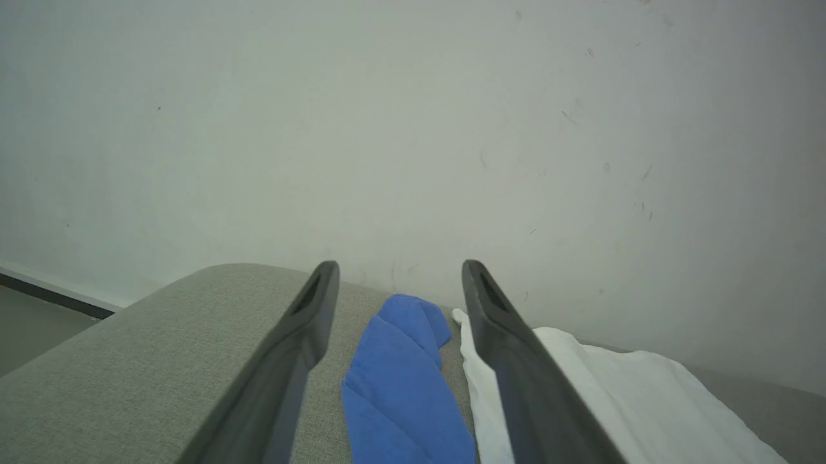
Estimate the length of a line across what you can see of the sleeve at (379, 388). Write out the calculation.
True size ~ 9.2 cm
Edge pixels: (341, 395), (443, 377)
Size in pixels = sqrt((443 - 341)**2 + (395 - 377)**2) = 104 px
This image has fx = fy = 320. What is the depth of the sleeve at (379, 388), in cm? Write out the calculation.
Distance from the camera = focal length * true size / size in pixels = 320 * 9.2 / 104 = 28.3 cm
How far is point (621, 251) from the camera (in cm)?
53.9
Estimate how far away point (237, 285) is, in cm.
44.1
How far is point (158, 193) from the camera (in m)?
0.649
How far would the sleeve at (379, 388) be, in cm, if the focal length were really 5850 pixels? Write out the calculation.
Distance from the camera = focal length * true size / size in pixels = 5850 * 9.2 / 104 = 517.5 cm
